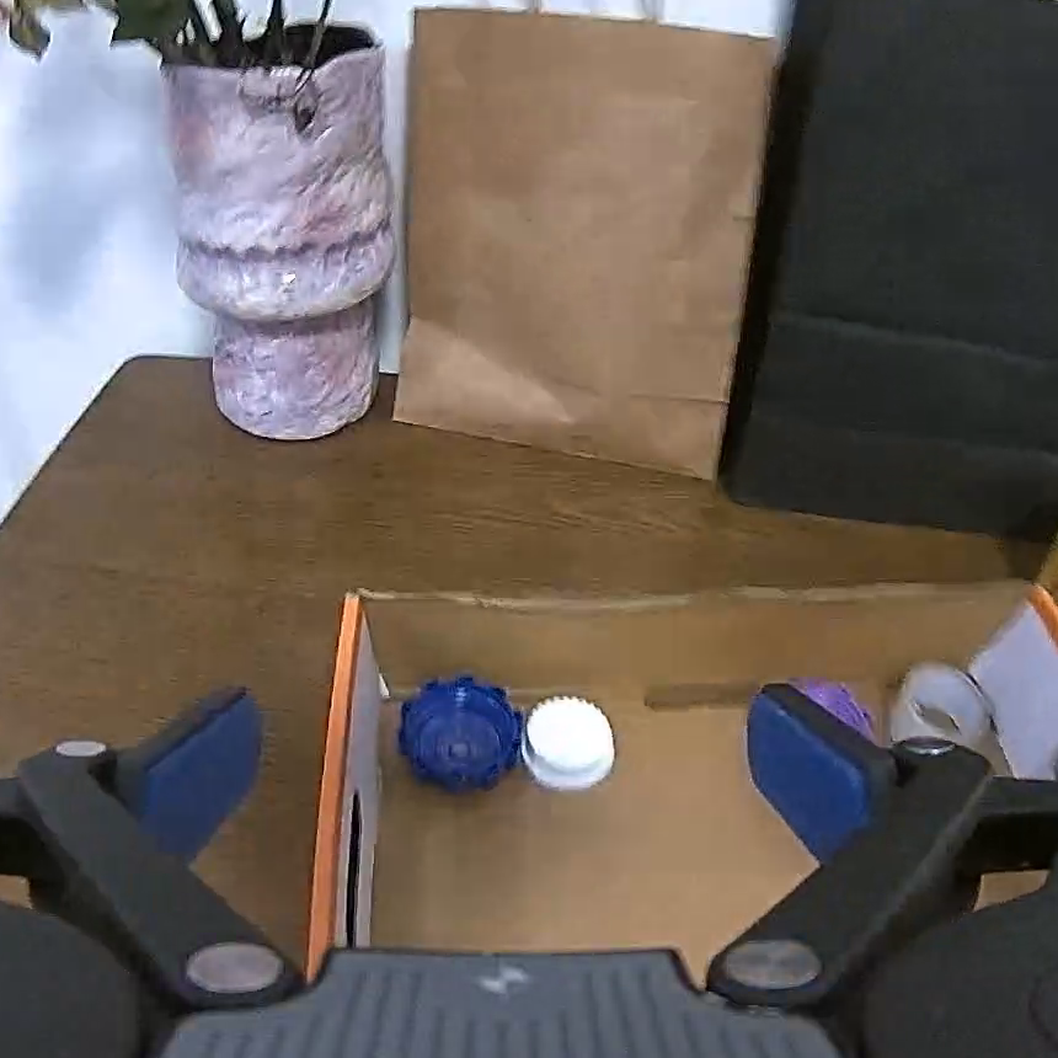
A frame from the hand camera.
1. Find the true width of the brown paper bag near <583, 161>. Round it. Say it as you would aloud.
twenty centimetres
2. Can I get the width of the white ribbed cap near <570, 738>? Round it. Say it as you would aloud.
four centimetres
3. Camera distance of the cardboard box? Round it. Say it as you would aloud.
thirty-six centimetres
